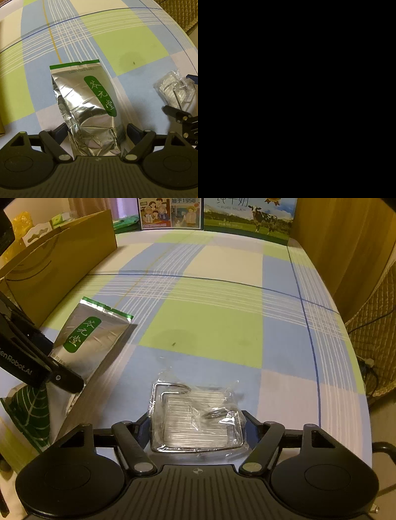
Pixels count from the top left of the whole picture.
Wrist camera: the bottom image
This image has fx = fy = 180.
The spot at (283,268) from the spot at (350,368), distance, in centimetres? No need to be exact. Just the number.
26

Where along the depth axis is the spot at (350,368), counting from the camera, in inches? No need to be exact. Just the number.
8

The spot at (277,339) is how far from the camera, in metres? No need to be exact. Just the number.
0.22

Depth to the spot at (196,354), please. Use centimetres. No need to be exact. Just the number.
20

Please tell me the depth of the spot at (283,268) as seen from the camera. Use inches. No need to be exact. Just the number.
13

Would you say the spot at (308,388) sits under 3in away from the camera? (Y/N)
N

